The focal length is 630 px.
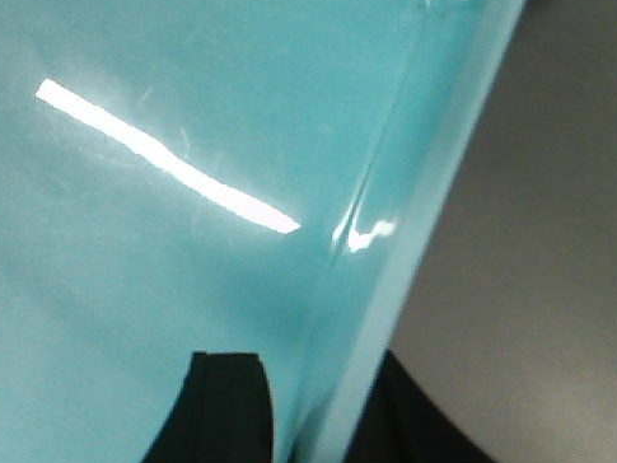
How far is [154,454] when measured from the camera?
0.08 meters

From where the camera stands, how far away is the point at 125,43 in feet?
0.63

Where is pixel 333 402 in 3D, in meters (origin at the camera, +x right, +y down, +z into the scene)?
(0.003, 0.024, 0.088)

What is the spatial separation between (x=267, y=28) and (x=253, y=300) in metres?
0.08

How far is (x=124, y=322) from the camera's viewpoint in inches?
7.50

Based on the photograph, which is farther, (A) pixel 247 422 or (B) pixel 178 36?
(B) pixel 178 36

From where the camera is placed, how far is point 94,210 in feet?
0.62

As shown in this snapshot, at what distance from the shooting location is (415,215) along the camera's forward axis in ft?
0.62

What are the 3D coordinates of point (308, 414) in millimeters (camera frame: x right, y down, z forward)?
(0, 30, 105)

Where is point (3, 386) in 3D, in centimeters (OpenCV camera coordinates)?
(-9.4, 4.7, 19.1)

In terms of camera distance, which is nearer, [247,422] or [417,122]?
[247,422]

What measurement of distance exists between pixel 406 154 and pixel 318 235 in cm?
3.8

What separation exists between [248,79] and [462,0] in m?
0.07

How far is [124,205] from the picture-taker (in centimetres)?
18.8

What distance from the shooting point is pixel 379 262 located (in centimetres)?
17.0

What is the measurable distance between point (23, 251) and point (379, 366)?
0.14m

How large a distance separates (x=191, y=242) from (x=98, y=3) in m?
0.08

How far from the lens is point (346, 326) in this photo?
0.16 meters

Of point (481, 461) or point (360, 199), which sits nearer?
point (481, 461)

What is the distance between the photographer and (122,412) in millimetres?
192

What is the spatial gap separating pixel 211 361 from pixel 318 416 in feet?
0.07
